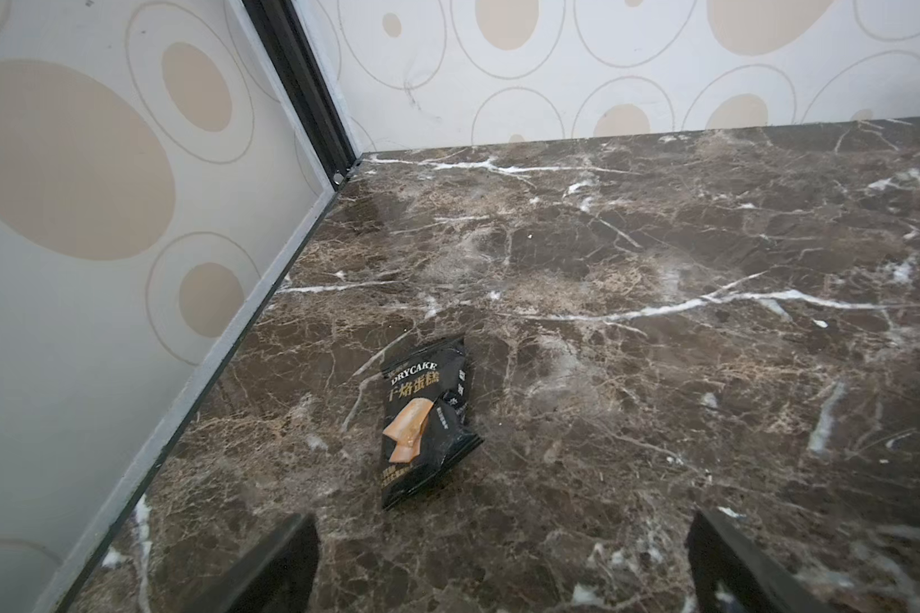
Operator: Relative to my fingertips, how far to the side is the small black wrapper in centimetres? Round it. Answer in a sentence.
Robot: The left/right displacement of the small black wrapper relative to the tool tip is 3 centimeters left.
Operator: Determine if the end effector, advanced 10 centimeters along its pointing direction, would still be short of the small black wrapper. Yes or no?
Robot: no
